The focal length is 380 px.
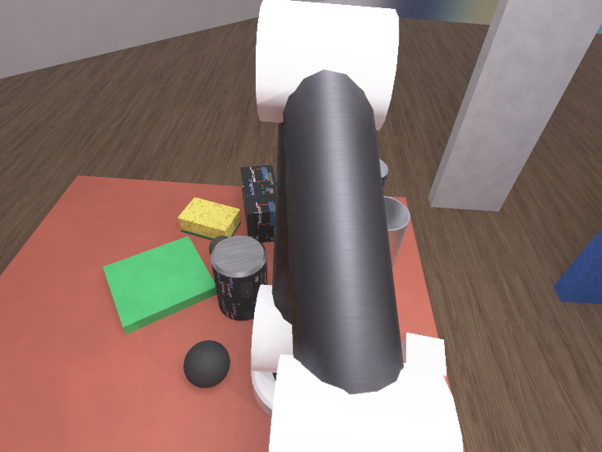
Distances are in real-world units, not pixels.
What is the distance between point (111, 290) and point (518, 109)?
66.82 inches

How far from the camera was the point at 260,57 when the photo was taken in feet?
0.884

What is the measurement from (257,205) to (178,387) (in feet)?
0.956

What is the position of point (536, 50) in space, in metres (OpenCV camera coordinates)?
(0.901, -0.670, 1.442)

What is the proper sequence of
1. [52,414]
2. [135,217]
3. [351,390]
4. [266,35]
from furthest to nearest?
[135,217], [52,414], [266,35], [351,390]

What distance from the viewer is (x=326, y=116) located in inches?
10.28

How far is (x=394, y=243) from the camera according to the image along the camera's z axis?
57.4 centimetres

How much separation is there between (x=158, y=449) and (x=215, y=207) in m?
0.375

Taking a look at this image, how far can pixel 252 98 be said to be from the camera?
109.86 inches

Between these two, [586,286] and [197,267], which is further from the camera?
[586,286]

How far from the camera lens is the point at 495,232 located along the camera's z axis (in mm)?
1902

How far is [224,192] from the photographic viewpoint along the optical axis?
2.529 ft

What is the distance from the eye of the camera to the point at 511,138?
5.607ft

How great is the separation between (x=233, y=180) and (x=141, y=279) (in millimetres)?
1552

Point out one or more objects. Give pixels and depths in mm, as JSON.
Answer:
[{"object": "can", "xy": [238, 275], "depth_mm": 489}, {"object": "ball", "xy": [206, 364], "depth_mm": 461}, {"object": "sponge", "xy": [209, 219], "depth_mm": 661}, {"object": "box", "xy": [259, 201], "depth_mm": 644}]

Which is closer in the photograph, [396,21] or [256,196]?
[396,21]

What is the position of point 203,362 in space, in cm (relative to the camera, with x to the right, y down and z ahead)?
(-11.6, 16.2, 46.1)

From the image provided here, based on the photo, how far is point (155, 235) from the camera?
2.223ft
